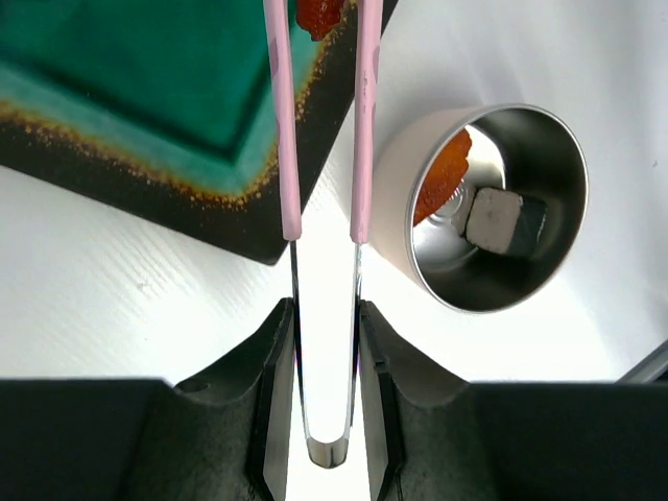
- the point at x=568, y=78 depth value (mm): 280
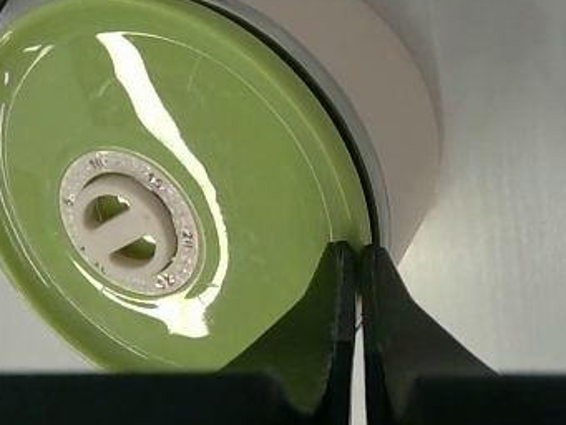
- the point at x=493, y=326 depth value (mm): 224
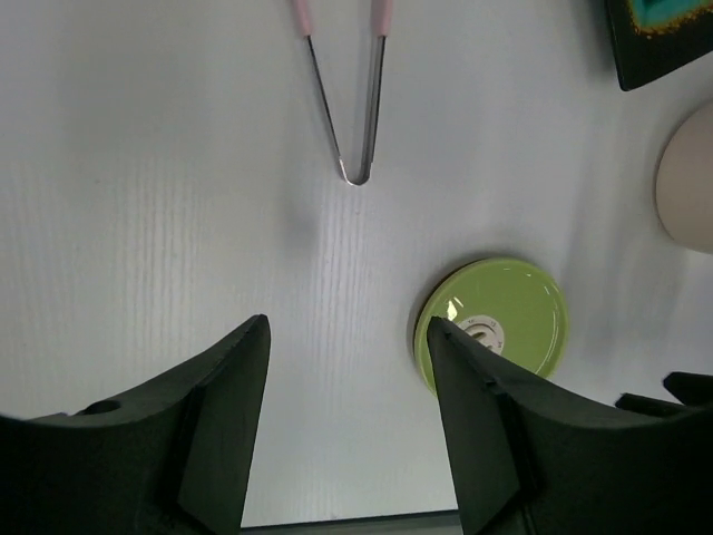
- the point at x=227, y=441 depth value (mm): 99
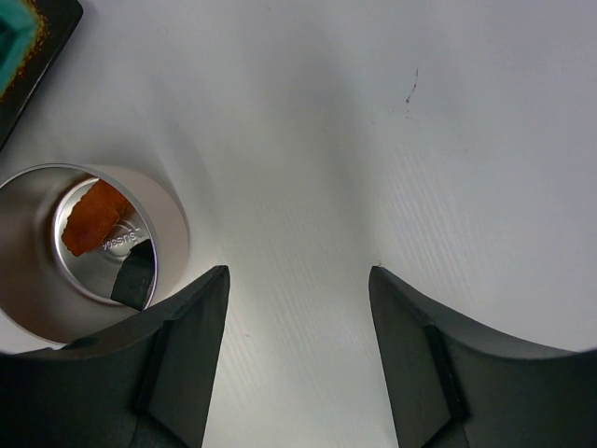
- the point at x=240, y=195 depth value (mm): 275
